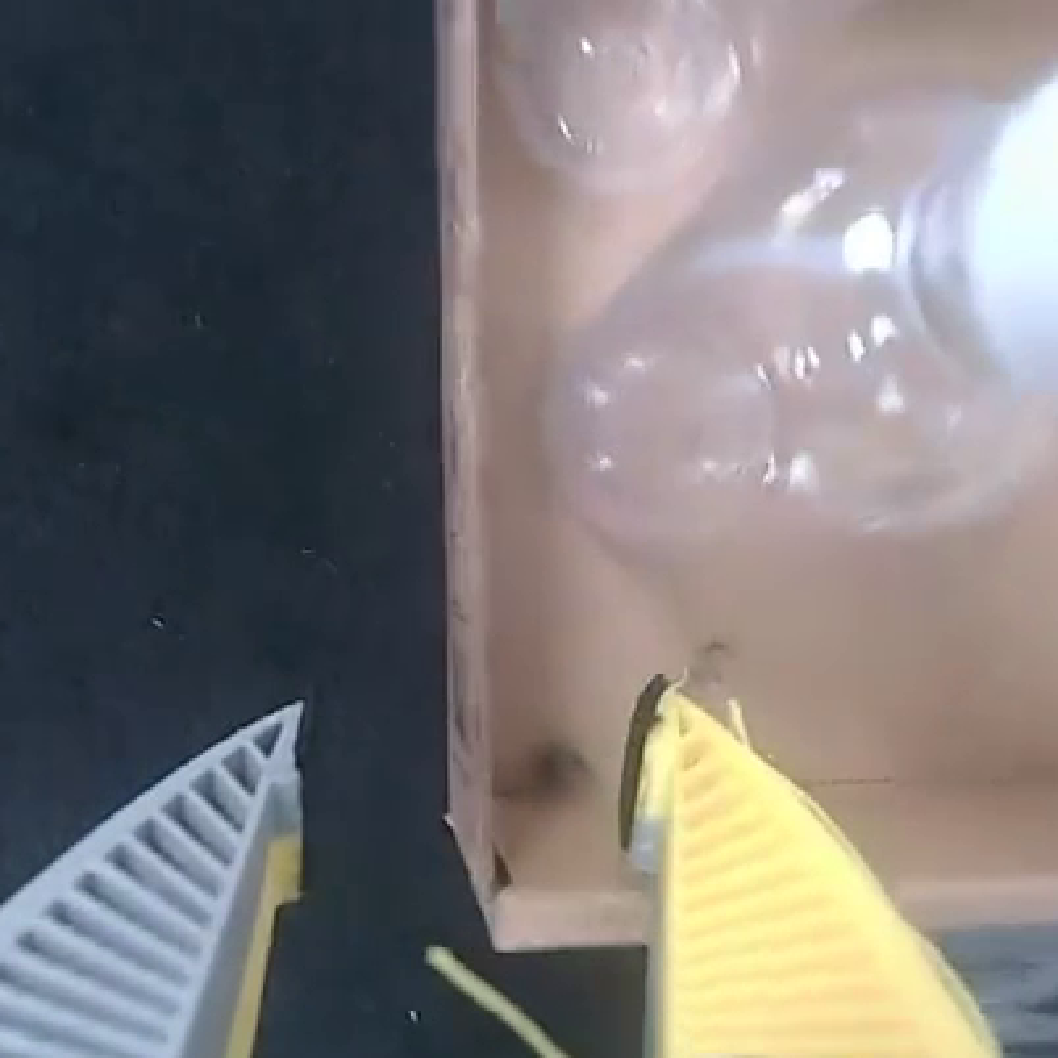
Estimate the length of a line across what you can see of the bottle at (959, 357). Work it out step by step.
True size ≈ 6.8 cm
Edges: (904, 106), (993, 509)
Size in the image = sqrt((993 - 904)^2 + (509 - 106)^2) = 413 px
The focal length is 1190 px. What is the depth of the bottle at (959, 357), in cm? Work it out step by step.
Depth = focal length * true size / size in the image = 1190 * 6.8 / 413 = 19.6 cm
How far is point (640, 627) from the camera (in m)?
0.19
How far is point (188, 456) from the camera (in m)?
0.19
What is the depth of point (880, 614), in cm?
19.3
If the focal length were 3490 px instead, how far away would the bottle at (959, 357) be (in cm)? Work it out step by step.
Depth = focal length * true size / size in the image = 3490 * 6.8 / 413 = 57.5 cm
